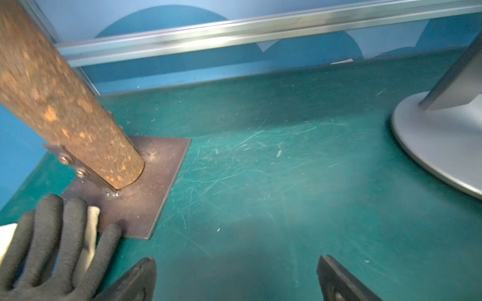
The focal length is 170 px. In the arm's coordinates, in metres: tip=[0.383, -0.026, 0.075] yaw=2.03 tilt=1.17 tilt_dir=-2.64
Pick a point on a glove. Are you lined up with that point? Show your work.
Glove: pixel (39, 230)
Going straight down, the gripper lands at: (244, 278)
Offset right in the image ≈ -0.185 m
Offset up in the image ≈ 0.032 m
Image right, in the arm's axes = (cos(yaw), sin(yaw)) = (cos(2.03), sin(2.03)) = (-0.443, 0.896)
Image up, in the arm's axes = (-sin(yaw), cos(yaw)) = (-0.896, -0.443)
Move = offset right × image right + offset up × image up = -0.185 × (-0.443, 0.896) + 0.032 × (-0.896, -0.443) = (0.053, -0.180) m
Goal = tip + move = (0.383, -0.026) + (0.053, -0.180) = (0.436, -0.206) m
Length of the move = √(0.053² + (-0.180)²) = 0.188 m
Lined up (within 0.02 m)? 0.188 ≥ 0.02, so no
